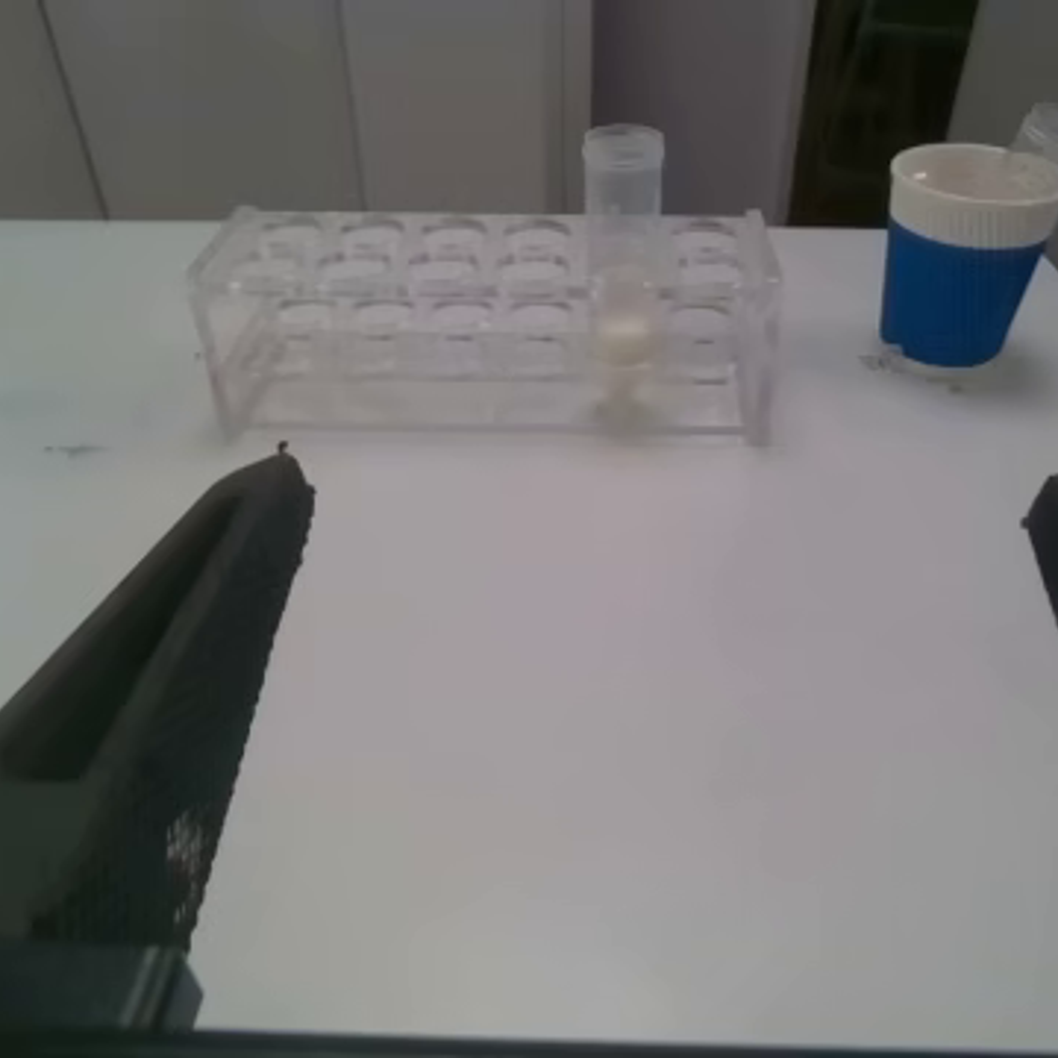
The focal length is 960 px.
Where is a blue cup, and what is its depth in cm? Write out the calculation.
Position in the image: (938, 310)
Opposite edges: (967, 368), (984, 146)
Size in pixels = √((984 - 967)² + (368 - 146)²) = 223 px
Actual size ≈ 10.4 cm
Depth = focal length × actual size / size in pixels = 960 × 10.4 / 223 = 44.8 cm
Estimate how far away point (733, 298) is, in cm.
38.7
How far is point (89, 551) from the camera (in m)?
0.36
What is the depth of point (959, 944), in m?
0.24
